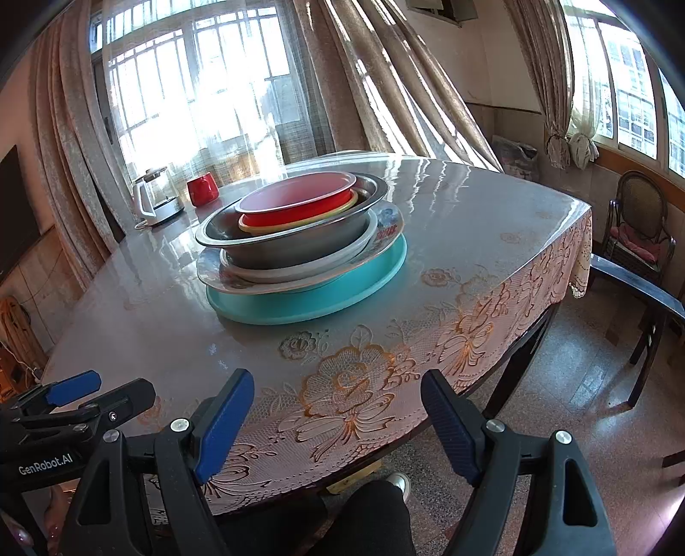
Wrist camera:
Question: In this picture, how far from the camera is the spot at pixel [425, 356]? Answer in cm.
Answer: 17.7 cm.

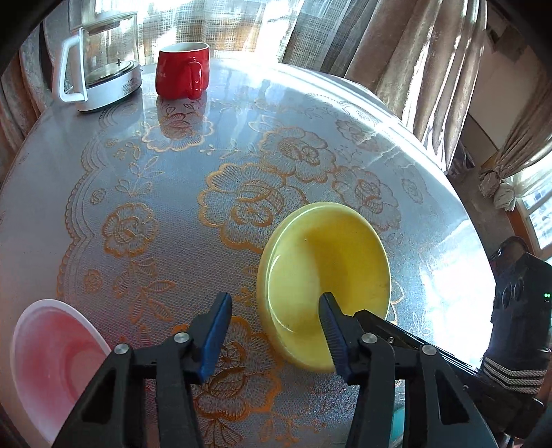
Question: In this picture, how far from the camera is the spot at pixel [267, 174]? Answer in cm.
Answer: 22.4 cm.

